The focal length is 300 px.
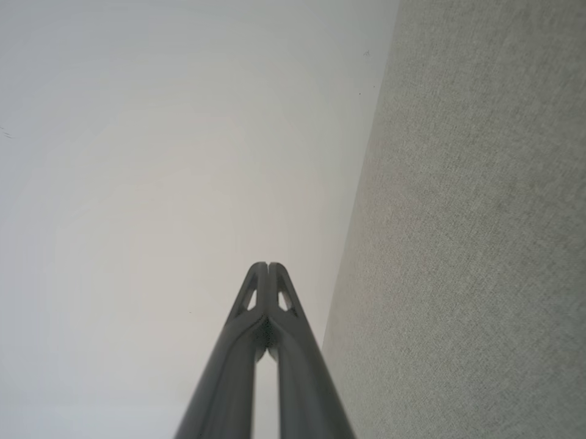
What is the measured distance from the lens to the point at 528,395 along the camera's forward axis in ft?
0.497

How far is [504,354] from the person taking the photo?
16.5 cm

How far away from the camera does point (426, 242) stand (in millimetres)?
238

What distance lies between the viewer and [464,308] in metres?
0.195

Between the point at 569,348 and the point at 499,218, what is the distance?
6.6cm

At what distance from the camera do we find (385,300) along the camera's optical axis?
0.308m

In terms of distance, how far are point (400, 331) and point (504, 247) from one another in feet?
0.462

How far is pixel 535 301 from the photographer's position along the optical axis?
5.83 inches

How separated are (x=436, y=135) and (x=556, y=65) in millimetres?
92

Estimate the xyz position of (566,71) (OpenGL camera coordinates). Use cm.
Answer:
(11.4, 6.2, -13.2)

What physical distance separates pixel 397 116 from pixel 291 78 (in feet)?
0.880

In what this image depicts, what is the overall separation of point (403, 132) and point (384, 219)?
87 mm

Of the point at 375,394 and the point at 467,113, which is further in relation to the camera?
the point at 375,394

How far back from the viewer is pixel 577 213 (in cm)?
12.9

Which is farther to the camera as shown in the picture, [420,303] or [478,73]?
[420,303]

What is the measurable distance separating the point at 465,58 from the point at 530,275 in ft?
0.439

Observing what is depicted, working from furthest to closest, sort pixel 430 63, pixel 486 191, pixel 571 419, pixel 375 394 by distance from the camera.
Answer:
pixel 375 394 > pixel 430 63 > pixel 486 191 > pixel 571 419

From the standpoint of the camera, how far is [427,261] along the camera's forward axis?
0.236 meters

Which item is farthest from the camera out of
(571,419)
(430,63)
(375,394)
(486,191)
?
(375,394)

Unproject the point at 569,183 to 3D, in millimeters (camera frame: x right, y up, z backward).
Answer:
(114, 15, -132)

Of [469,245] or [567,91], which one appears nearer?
[567,91]

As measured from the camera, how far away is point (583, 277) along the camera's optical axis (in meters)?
0.127

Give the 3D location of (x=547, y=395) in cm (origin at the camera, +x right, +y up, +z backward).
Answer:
(11.4, -7.9, -14.1)
